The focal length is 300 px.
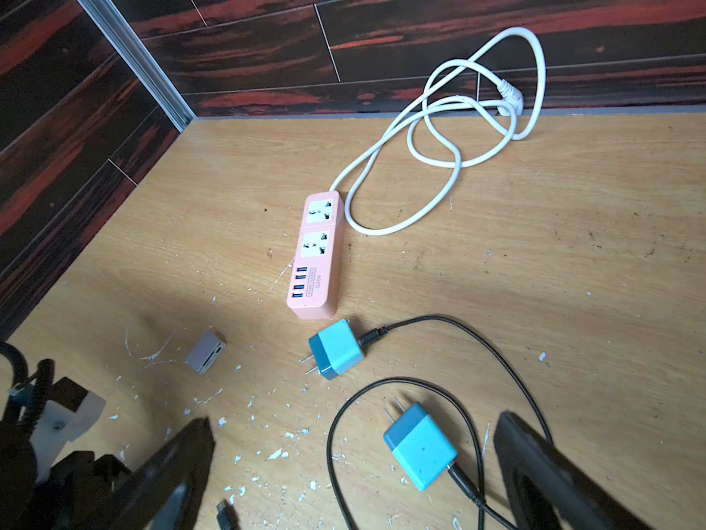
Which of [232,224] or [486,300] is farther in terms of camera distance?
[232,224]

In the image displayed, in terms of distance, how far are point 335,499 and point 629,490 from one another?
0.706 ft

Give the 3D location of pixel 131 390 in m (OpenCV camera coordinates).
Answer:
(-0.279, 0.147, 0.366)

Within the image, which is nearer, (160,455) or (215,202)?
(160,455)

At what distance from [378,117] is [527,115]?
0.719 ft

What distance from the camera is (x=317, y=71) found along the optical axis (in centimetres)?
50.0

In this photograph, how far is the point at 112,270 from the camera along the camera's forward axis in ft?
1.64

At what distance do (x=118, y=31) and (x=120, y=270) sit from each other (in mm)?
441

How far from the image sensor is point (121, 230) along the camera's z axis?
1.809 feet

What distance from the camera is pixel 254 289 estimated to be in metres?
0.39

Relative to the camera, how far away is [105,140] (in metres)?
0.60

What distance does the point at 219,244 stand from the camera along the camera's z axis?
0.46m

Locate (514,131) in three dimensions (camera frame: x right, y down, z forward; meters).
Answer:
(0.206, -0.159, 0.381)

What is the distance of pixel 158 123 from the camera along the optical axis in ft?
2.21

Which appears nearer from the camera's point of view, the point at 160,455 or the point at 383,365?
the point at 160,455

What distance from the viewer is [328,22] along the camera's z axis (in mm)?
431

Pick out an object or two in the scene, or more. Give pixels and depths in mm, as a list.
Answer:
- teal charger (420, 452): 232 mm
- power strip (317, 257): 349 mm
- small grey box (205, 351): 351 mm

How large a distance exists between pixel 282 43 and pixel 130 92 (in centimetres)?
38.0
